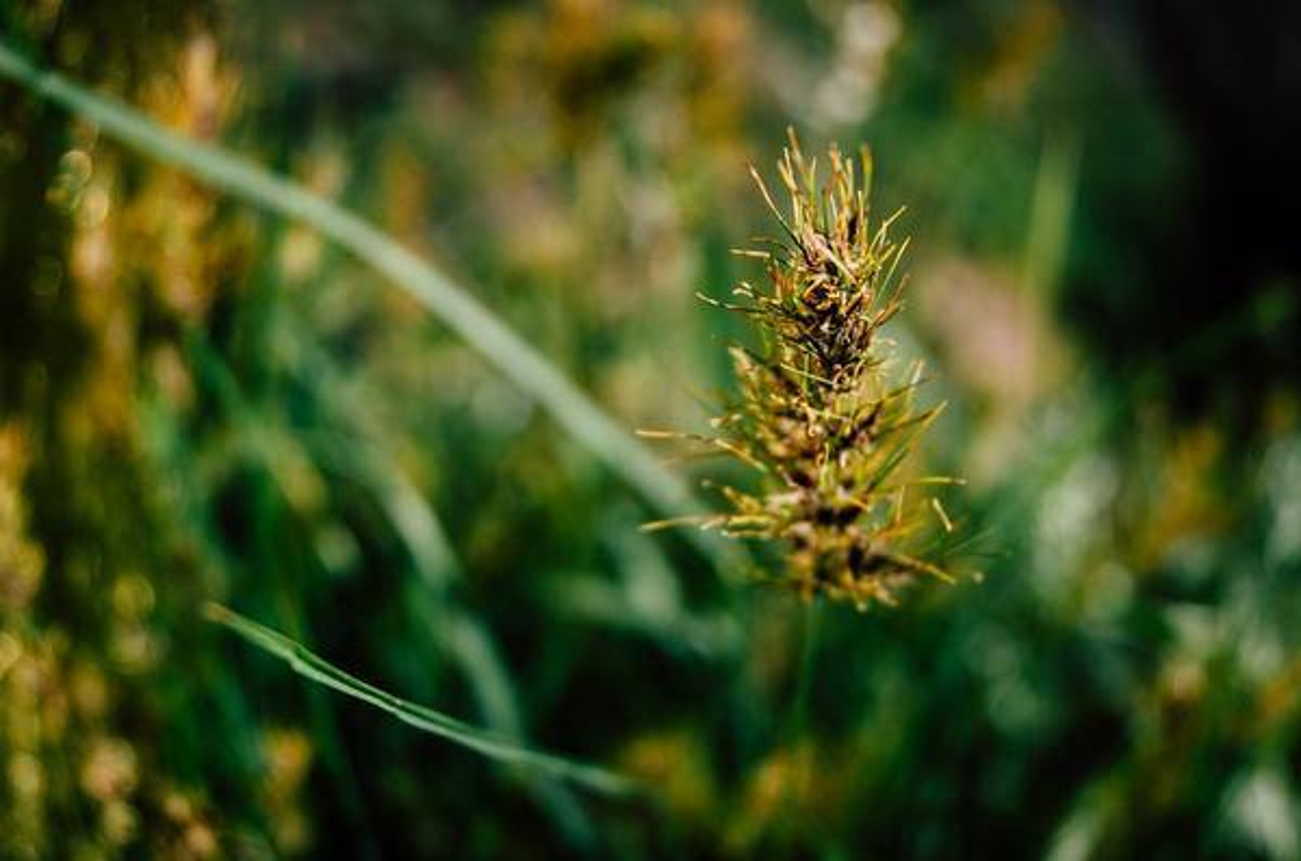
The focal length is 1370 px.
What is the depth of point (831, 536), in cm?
14.3
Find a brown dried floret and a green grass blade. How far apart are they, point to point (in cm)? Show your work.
Brown dried floret: pixel (829, 402), depth ≈ 13.1 cm
Green grass blade: pixel (415, 710), depth ≈ 14.5 cm
Difference across the image ≈ 5.3 cm
Depth difference = 14.5 - 13.1 = 1.4 cm
Total distance = sqrt(difference across the image^2 + depth difference^2) = sqrt(5.3^2 + 1.4^2) = 5.5 cm
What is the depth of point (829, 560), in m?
0.149
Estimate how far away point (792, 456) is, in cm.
14.2
